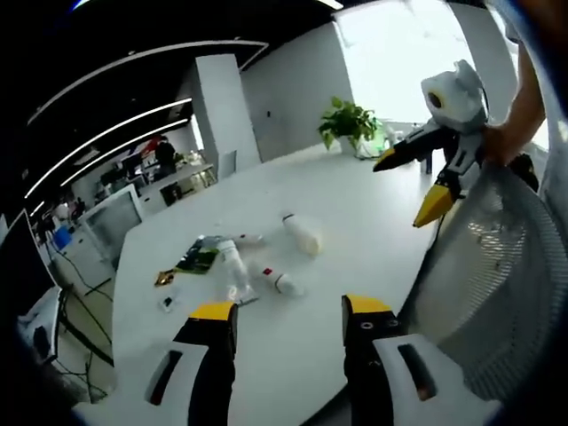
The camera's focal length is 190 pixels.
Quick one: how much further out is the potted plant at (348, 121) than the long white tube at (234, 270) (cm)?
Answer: ~60.4 cm
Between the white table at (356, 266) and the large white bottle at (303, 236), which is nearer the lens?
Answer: the white table
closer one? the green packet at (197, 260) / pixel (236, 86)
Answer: the green packet at (197, 260)
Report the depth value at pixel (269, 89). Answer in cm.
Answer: ~293.4 cm
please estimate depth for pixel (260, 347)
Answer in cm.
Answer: ~21.9 cm
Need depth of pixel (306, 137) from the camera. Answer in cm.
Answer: ~292.9 cm
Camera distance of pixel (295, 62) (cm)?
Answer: ~232.5 cm
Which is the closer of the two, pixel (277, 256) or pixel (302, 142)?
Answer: pixel (277, 256)
